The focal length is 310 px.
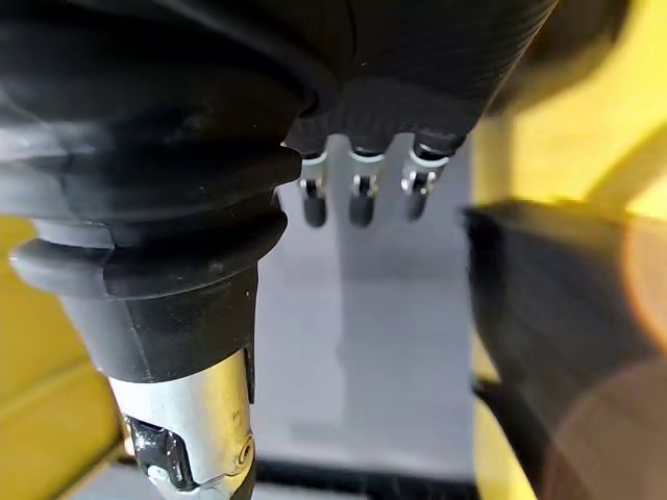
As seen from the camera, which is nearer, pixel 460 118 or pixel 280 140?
pixel 280 140

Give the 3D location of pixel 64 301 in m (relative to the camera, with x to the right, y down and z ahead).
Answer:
(-0.051, 0.008, 0.061)

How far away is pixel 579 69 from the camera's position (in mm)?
126

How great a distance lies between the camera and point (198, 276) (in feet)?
0.190

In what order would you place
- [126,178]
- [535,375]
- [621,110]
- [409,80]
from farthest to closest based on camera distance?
[535,375] → [621,110] → [409,80] → [126,178]

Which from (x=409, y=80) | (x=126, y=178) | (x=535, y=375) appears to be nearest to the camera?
(x=126, y=178)

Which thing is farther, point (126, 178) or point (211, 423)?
point (211, 423)

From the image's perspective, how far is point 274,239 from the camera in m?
0.070

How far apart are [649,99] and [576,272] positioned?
0.216 ft

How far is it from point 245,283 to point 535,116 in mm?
162

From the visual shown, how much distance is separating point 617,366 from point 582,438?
0.038 meters

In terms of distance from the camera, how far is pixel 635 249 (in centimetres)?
10.4

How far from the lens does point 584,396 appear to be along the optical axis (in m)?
0.127

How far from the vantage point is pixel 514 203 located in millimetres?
177

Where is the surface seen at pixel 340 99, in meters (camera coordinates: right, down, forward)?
(0.003, -0.039, 0.075)

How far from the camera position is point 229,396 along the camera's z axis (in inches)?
3.18

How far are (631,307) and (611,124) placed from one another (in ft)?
0.234

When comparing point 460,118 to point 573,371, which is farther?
point 573,371

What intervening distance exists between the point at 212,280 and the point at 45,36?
4.0cm

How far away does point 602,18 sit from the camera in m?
0.111

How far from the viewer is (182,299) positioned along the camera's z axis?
6.4cm

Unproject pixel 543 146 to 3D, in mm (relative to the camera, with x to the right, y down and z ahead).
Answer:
(105, -56, 152)

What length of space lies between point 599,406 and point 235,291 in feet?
0.465
